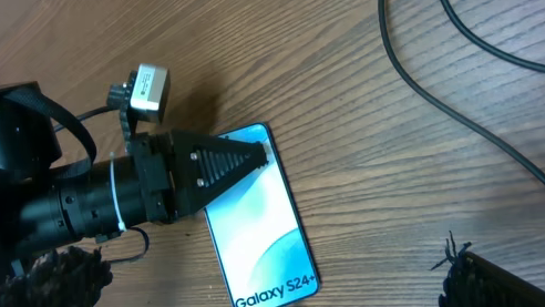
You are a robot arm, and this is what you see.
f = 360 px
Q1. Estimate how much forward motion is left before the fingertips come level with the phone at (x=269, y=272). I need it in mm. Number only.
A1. 176

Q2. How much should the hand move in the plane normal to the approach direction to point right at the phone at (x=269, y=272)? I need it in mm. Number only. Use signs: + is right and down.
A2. [-8, 178]

